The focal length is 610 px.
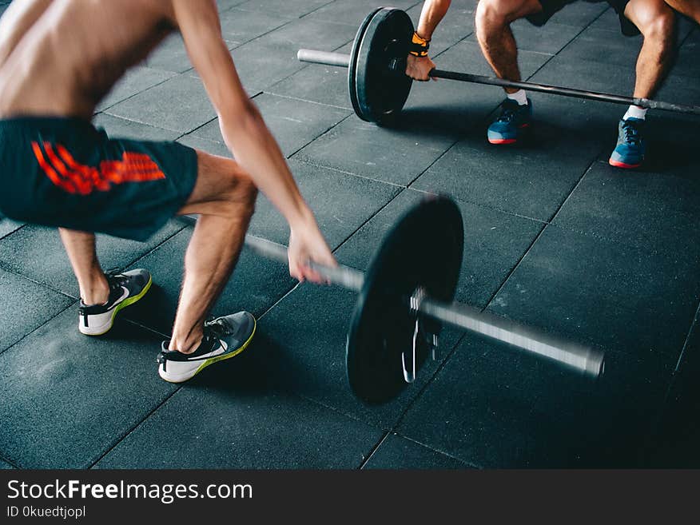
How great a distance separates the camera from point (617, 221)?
221 cm

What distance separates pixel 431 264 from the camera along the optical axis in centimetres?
146

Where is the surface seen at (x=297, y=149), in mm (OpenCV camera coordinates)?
(-237, -511, 2766)

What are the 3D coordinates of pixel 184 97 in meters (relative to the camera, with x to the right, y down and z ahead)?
(-0.88, -0.88, 3.26)

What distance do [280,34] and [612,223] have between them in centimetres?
267

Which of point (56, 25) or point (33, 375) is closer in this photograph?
point (56, 25)

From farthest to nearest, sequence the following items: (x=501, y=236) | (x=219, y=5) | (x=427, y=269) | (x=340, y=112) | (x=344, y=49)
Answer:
(x=219, y=5) → (x=344, y=49) → (x=340, y=112) → (x=501, y=236) → (x=427, y=269)

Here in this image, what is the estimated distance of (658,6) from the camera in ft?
7.74

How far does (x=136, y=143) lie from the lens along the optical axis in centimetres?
136

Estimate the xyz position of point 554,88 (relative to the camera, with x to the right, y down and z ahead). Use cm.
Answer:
(78, -66, 232)

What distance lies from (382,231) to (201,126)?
1243 mm

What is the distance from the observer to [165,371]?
65.9 inches

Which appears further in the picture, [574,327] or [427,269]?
[574,327]

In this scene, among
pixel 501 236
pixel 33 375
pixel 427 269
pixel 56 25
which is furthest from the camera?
pixel 501 236

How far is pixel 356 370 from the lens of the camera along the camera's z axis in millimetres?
1221

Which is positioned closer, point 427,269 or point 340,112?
point 427,269

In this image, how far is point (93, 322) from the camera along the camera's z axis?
1.82 m

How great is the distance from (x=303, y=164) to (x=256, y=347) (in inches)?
43.0

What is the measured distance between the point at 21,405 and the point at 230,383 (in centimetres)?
55

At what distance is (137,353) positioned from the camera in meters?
1.79

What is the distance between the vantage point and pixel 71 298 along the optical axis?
200 cm

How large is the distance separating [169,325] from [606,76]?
2616 mm

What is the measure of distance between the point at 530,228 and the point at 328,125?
119 cm
